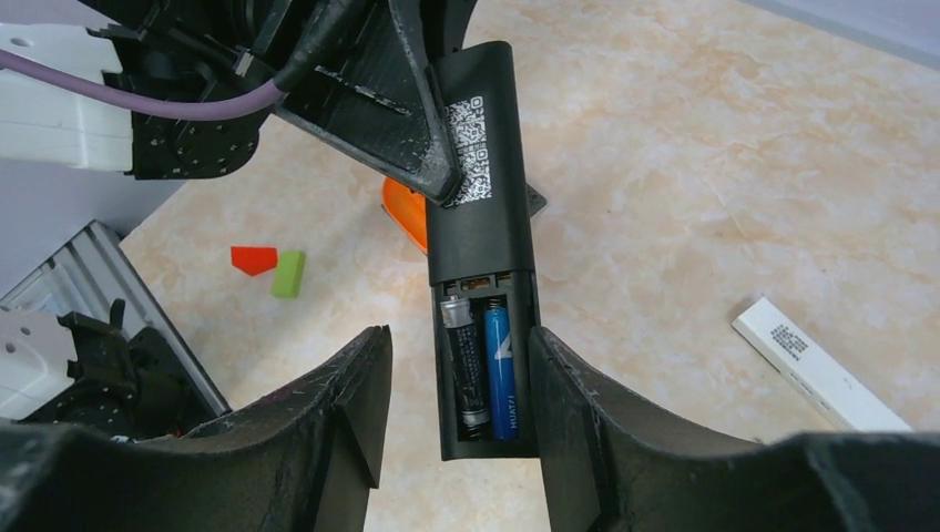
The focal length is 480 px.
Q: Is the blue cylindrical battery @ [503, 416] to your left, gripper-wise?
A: No
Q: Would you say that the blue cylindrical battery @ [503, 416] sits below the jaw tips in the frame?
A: Yes
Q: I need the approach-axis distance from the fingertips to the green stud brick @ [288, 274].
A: 9.7 in
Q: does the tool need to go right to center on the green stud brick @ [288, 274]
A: No
